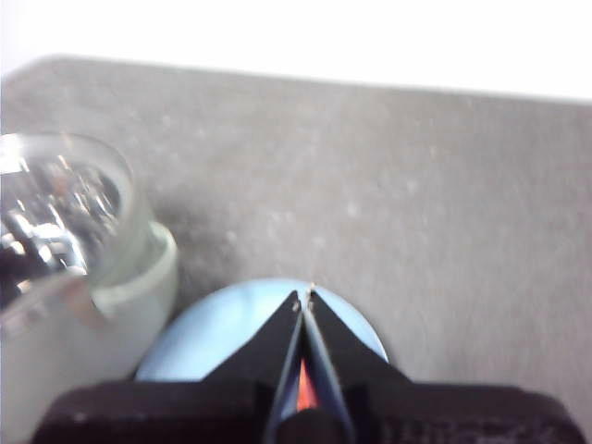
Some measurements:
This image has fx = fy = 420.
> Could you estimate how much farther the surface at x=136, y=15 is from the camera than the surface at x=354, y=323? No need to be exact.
45 centimeters more distance.
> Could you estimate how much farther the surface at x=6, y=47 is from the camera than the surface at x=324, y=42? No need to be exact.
23 centimeters more distance.
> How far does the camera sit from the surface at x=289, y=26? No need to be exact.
Roughly 72 centimeters from the viewpoint.
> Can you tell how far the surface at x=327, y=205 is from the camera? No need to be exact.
I'd estimate 50 centimeters.
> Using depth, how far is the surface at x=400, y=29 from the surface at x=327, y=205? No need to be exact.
Straight line: 36 centimeters.
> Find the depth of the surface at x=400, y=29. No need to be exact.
The surface at x=400, y=29 sits about 67 centimeters away.
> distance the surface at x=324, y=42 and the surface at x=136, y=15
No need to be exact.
Approximately 38 centimeters.
